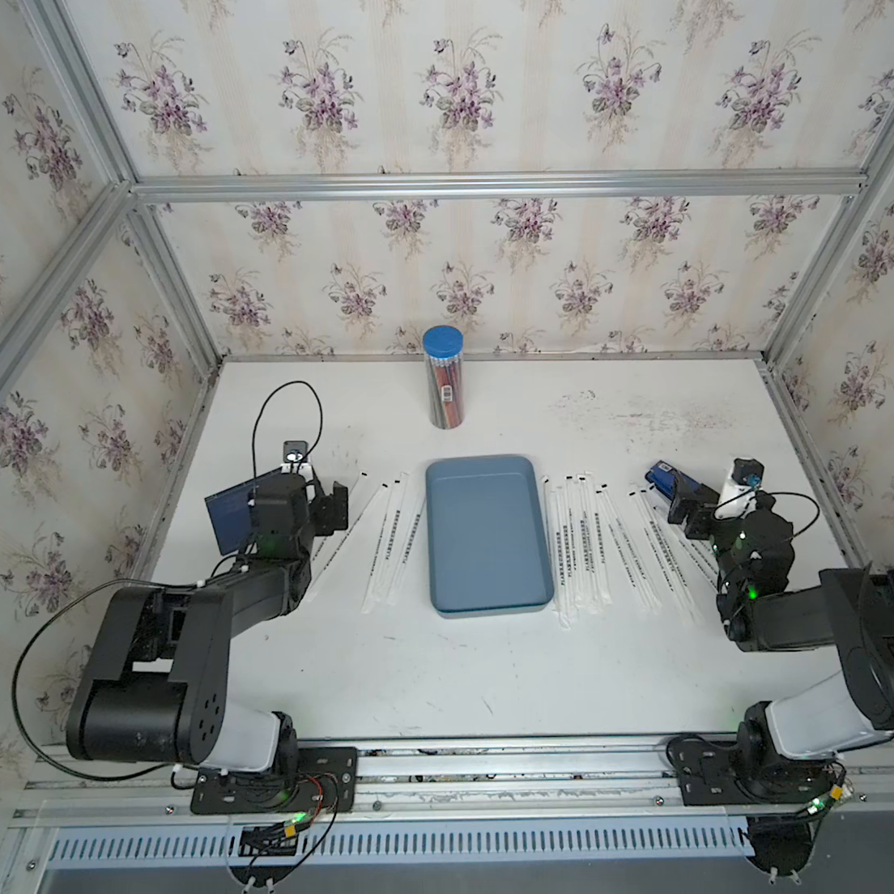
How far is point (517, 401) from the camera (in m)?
1.159
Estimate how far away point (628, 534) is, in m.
0.971
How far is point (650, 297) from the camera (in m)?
1.184
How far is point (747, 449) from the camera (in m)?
1.104
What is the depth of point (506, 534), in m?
0.971
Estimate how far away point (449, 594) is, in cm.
91.2
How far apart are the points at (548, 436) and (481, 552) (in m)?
0.273
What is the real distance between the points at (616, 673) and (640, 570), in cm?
16.3
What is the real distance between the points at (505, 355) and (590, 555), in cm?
49.9
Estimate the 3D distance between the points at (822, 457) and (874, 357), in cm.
22.1
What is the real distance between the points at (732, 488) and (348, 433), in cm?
67.1
